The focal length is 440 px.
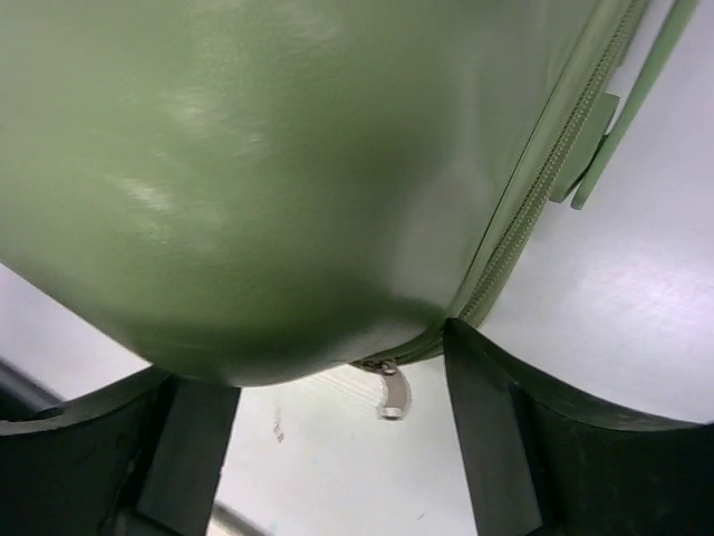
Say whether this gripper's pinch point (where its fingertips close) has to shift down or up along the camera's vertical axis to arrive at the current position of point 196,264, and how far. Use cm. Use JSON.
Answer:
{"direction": "up", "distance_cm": 2.0}

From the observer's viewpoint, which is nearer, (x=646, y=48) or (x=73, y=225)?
(x=73, y=225)

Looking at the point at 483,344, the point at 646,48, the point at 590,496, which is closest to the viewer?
the point at 590,496

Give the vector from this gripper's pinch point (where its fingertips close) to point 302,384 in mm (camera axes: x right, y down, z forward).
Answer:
(-35, 62, 167)

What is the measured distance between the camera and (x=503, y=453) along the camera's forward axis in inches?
3.57

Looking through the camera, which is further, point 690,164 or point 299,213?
point 690,164

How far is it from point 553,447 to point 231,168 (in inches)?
2.55

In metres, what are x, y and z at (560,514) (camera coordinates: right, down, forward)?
(0.031, 0.038, 0.068)

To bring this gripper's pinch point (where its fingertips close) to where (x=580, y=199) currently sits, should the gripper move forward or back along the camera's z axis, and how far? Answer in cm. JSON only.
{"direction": "forward", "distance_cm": 10.3}

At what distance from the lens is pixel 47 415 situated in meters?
0.074

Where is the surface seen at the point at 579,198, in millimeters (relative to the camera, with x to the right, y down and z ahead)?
(125, -41, 251)

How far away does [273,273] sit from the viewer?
0.075 m

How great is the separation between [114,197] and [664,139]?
28.5 cm

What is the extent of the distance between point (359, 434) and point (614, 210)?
21.0cm

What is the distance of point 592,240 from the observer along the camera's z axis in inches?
10.13

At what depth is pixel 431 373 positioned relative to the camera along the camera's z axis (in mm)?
283

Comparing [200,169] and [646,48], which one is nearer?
[200,169]

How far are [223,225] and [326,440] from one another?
267 millimetres

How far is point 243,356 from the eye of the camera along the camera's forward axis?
0.081 m

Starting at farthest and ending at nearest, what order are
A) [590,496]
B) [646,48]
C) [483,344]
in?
[646,48] → [483,344] → [590,496]

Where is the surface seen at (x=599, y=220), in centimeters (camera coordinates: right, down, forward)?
(14.0, -2.9, 25.7)

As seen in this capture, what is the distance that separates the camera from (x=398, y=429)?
0.946 feet

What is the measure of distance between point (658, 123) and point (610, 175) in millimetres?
38

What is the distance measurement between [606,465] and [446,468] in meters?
0.246

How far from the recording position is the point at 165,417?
3.52 inches

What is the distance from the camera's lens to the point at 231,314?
0.075m

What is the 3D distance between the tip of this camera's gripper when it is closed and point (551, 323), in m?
0.163
